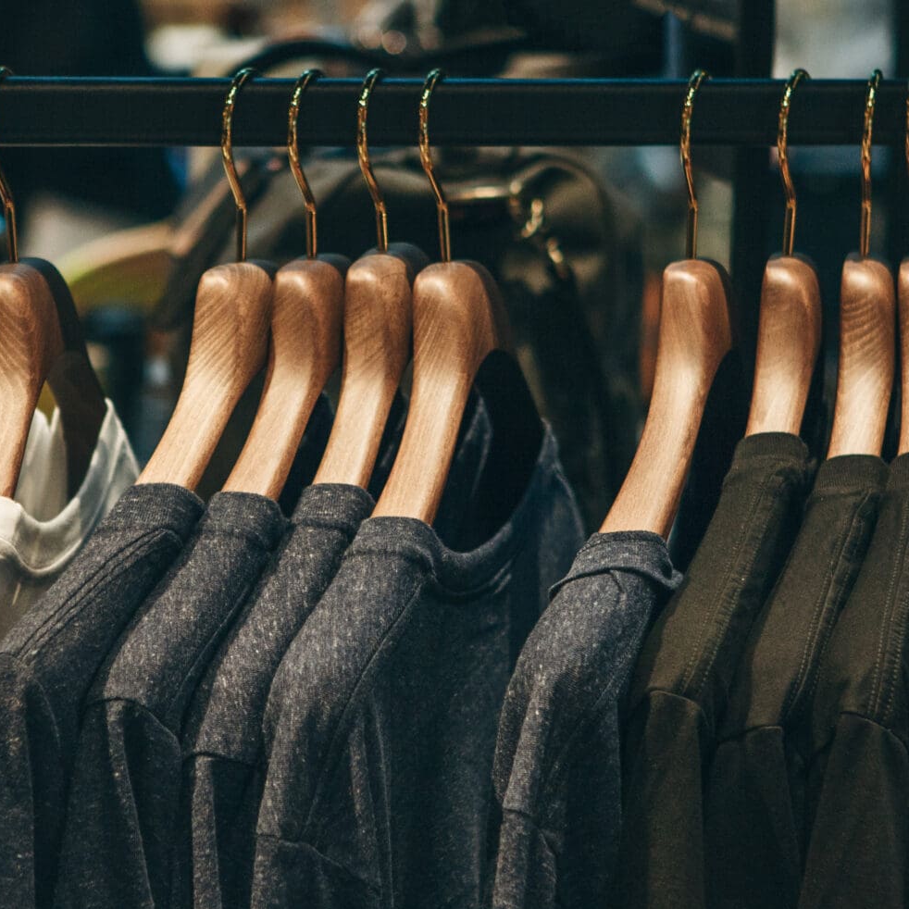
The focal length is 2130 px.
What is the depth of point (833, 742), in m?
0.650
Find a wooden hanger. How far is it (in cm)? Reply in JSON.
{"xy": [678, 375], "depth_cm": 74.9}
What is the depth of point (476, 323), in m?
0.753
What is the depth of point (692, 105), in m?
0.762
